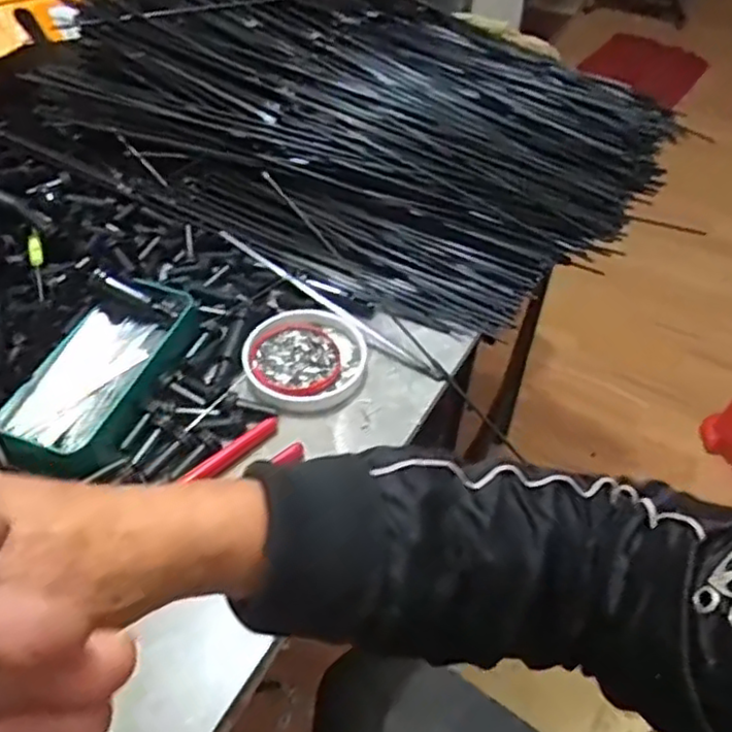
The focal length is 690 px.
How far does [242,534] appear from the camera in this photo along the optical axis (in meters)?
0.243

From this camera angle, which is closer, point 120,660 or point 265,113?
point 120,660

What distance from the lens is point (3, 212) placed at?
568 mm

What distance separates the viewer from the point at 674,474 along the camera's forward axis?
1614 millimetres

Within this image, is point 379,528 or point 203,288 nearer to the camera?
point 379,528

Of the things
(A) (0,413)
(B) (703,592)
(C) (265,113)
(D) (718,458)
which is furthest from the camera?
(D) (718,458)

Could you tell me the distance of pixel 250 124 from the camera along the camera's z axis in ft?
2.047

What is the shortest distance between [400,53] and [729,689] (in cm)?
65.3

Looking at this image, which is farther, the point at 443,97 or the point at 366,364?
the point at 443,97

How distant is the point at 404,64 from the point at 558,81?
0.515ft

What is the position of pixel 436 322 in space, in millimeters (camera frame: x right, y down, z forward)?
(58, -36, 564)

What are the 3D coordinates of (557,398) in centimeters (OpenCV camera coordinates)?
(47.0, 7.9, 168.7)

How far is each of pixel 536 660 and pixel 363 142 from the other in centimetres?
46.1

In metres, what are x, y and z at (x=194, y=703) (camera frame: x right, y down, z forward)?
(-0.090, 0.177, 0.369)

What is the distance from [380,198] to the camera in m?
0.610

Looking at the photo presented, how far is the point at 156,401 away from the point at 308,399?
105mm

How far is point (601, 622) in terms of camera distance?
0.286m

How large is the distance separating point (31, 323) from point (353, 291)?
242 millimetres

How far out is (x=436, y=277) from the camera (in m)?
0.582

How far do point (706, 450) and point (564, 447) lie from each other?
313 mm

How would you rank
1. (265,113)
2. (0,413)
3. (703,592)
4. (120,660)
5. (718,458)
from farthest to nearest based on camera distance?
(718,458) > (265,113) > (0,413) > (703,592) > (120,660)

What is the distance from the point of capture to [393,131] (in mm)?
628

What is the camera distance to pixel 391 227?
0.602 meters
